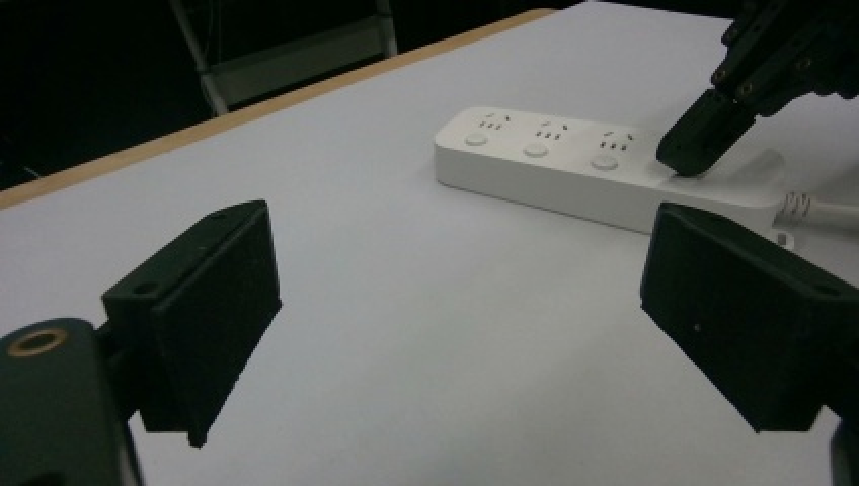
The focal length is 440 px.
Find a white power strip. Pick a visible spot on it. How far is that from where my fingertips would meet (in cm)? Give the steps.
Where the fingertips would meet: at (468, 251), depth ~ 11.2 cm
White power strip: at (576, 167), depth ~ 26.5 cm
Ahead = object depth - fingertip depth = 26.5 - 11.2 = 15.3 cm
Right of the fingertips ~ 7.8 cm
Down from the fingertips ~ -4.8 cm
Total distance = sqrt(ahead**2 + right**2 + down**2) = sqrt(15.3**2 + 7.8**2 + (-4.8)**2) = 17.8 cm
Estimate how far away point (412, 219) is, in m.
0.299
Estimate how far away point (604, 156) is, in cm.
26.7
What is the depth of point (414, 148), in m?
0.377
